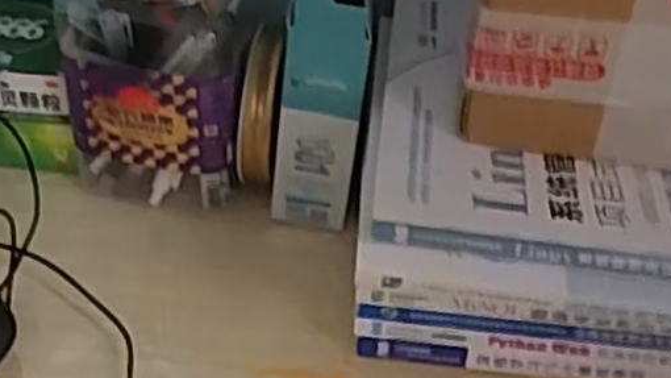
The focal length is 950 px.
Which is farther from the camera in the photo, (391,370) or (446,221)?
(391,370)

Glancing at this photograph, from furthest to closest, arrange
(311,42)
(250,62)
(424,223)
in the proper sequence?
(250,62), (311,42), (424,223)

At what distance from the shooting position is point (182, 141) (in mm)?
493

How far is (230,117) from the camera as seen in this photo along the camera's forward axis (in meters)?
0.488

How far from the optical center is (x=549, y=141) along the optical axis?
43.0 centimetres

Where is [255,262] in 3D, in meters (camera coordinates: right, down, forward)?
(-0.043, 0.039, 0.510)

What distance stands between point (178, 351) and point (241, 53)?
0.504 feet

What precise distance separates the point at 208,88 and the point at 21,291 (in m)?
0.140

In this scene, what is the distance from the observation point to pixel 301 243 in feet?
1.698

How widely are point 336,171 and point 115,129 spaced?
0.390ft

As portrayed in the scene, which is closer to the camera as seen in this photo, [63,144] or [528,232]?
[528,232]

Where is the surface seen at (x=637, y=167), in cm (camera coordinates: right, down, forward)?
(13.0, -1.0, 43.2)

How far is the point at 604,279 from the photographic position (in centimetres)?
39.9

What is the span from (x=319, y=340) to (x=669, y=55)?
0.207m

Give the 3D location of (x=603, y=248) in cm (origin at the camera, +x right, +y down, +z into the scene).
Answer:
(10.5, 2.3, 39.7)

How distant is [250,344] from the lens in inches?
18.60

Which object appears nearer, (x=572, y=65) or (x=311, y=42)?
(x=572, y=65)

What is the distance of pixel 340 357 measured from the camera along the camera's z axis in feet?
1.539

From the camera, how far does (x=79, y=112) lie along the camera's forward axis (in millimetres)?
498

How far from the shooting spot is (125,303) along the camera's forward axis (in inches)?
18.75

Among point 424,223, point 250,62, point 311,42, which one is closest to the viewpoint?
point 424,223

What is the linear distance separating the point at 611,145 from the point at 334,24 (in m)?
0.131

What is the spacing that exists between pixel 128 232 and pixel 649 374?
267mm
